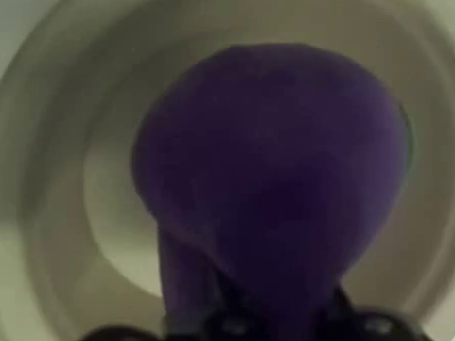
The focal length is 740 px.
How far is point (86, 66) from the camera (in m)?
0.182
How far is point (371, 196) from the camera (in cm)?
15.0
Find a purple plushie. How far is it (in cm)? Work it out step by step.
Location: (271, 144)
Opposite edges: (139, 133), (373, 238)
Apparent size = sqrt((373 - 139)^2 + (238 - 133)^2) = 256 px
Actual size: about 5.7 cm
Depth = focal length * actual size / apparent size = 740 * 5.7 / 256 = 16.5 cm
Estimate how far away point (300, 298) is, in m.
0.147
